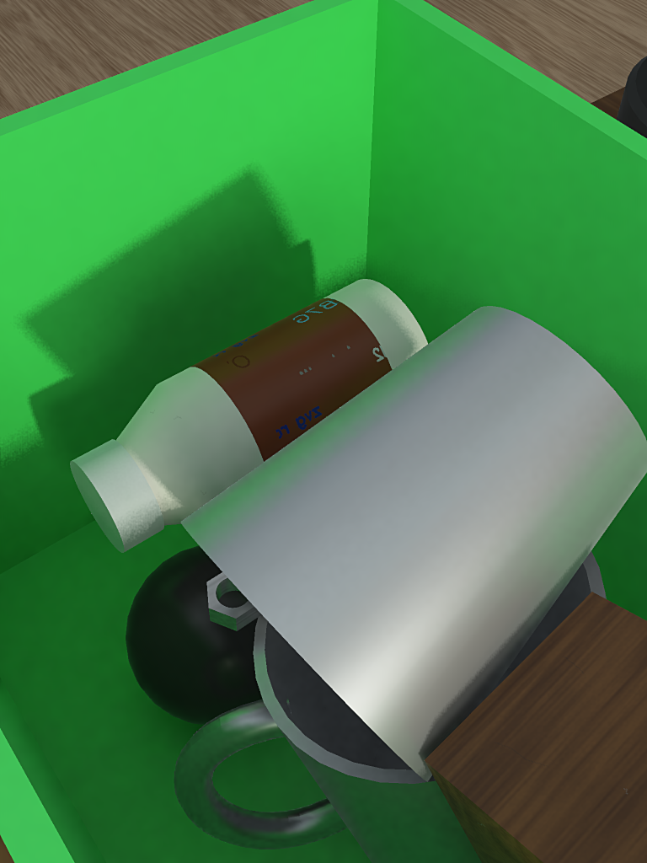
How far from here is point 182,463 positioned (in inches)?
10.39

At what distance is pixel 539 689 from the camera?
0.586ft

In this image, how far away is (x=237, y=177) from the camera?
0.975 ft

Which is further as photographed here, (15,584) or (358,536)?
(15,584)

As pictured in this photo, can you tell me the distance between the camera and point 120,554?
0.357 metres

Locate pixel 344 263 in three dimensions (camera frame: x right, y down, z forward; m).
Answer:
(0.008, -0.063, 0.359)

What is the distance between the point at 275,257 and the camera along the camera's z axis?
0.333 meters

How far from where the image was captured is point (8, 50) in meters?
2.103

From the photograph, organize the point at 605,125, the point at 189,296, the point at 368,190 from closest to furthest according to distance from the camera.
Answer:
the point at 605,125, the point at 189,296, the point at 368,190

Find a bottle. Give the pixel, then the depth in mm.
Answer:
(242,410), 268 mm

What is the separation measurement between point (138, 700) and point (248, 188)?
0.567 ft

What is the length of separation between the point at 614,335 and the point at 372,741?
0.146 m

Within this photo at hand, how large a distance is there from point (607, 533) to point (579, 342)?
0.074 metres

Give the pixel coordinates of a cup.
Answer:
(431, 522)

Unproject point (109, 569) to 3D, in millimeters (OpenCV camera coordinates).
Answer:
(-79, 51, 353)

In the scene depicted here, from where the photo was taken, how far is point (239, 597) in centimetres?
28.4

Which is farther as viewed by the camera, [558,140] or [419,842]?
[558,140]

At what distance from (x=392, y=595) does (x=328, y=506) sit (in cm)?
2.0

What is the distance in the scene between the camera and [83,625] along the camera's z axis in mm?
339
